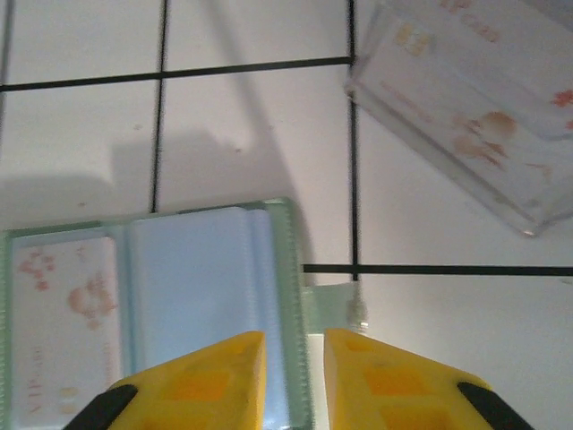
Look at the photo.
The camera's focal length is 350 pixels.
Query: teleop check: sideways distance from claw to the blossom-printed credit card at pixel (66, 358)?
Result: 113 millimetres left.
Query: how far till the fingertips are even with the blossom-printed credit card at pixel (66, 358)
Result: About 58 millimetres.
